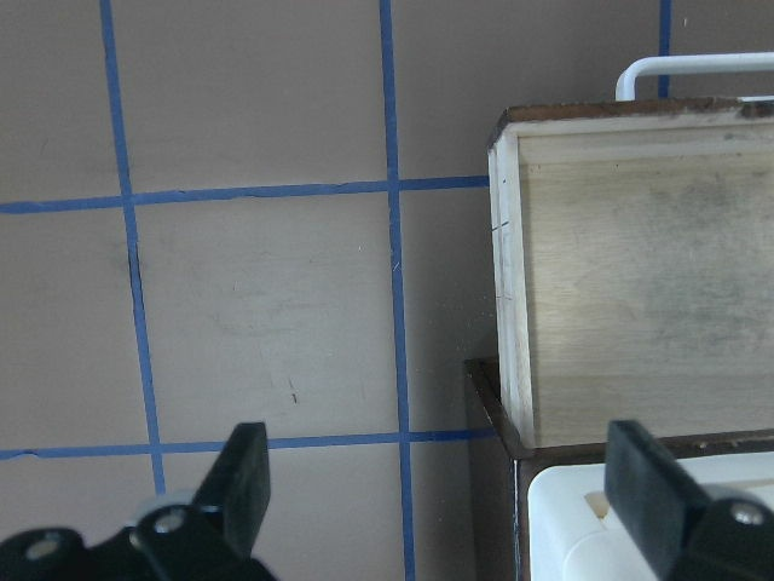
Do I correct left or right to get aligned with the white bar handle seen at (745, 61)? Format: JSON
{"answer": "right"}
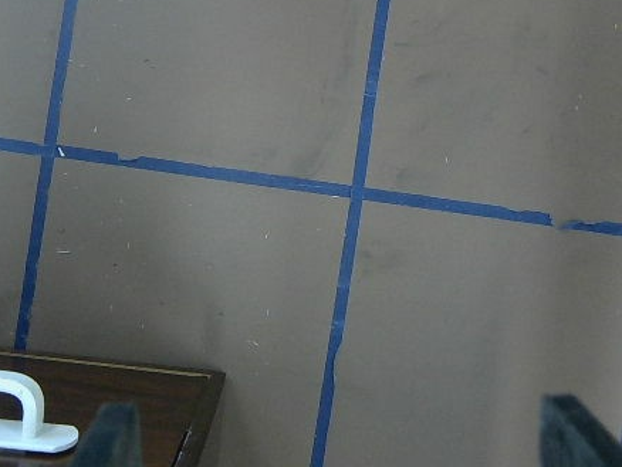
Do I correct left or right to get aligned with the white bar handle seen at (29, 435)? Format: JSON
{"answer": "left"}
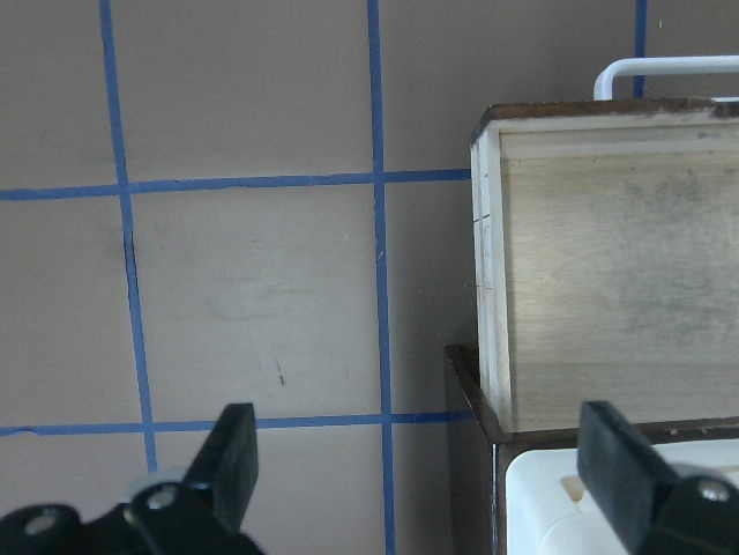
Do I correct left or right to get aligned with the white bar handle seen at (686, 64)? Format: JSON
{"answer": "right"}
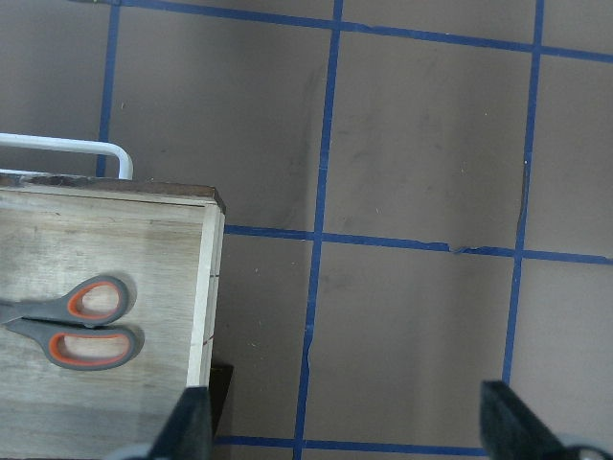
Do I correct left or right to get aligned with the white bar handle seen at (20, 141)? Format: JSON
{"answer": "left"}
